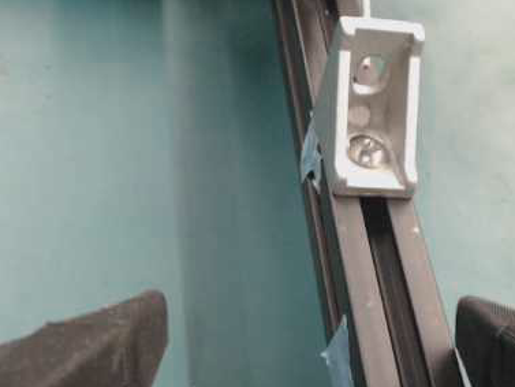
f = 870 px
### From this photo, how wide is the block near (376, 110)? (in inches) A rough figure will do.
The block near (376, 110): about 1 in.

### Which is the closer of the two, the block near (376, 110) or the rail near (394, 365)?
Pretty sure it's the rail.

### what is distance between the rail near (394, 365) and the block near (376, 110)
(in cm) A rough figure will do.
Roughly 7 cm in a straight line.

